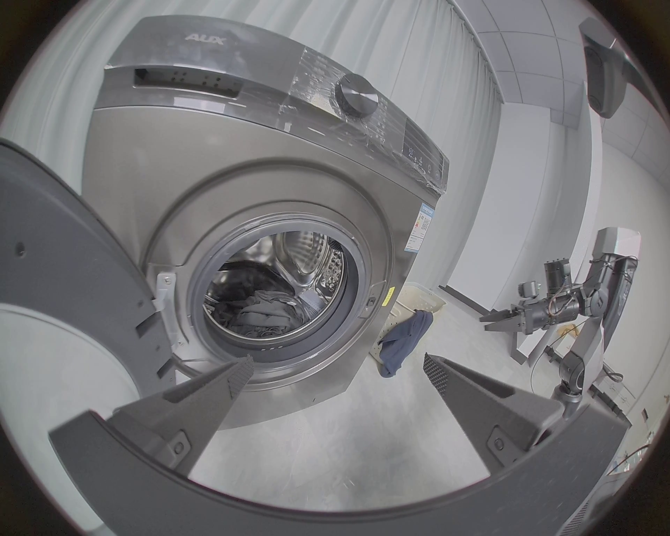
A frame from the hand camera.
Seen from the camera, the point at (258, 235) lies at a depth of 21.6 centimeters.
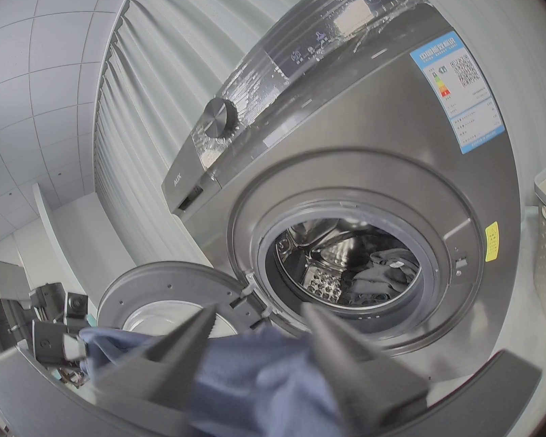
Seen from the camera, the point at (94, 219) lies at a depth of 263.5 centimeters.
